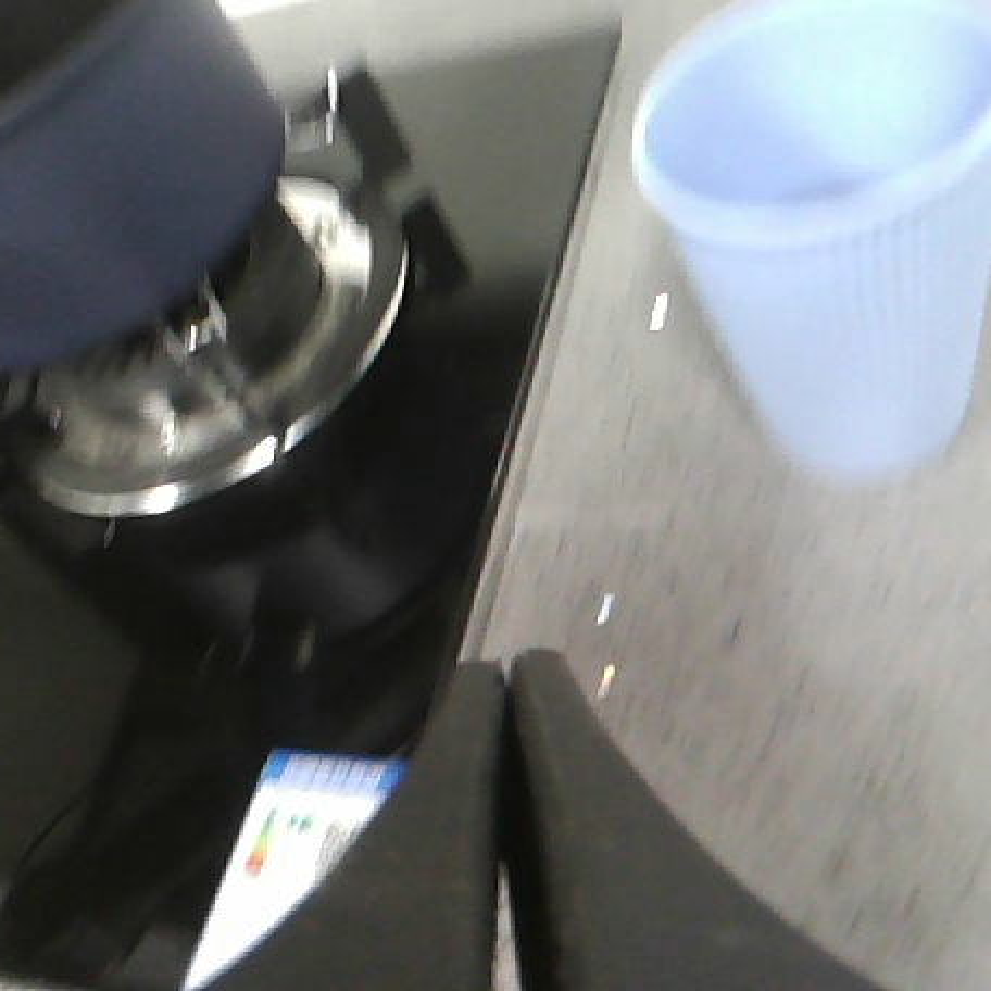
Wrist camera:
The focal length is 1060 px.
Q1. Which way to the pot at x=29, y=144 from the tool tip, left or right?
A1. Left

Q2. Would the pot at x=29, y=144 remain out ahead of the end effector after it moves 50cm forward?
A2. No

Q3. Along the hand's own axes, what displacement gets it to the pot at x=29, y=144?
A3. Left 13.1cm / up 4.5cm / forward 21.1cm

